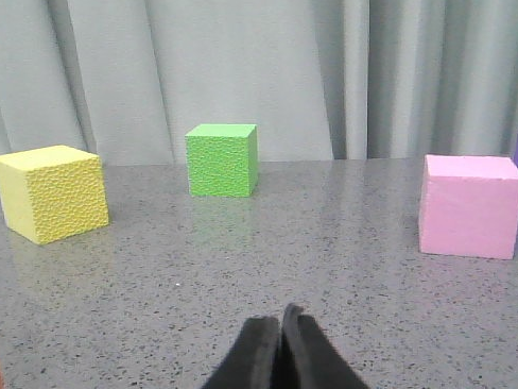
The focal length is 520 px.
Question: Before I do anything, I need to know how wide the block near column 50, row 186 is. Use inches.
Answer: Somewhere near 3.3 inches.

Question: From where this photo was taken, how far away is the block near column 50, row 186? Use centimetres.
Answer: Looks like 39.8 centimetres.

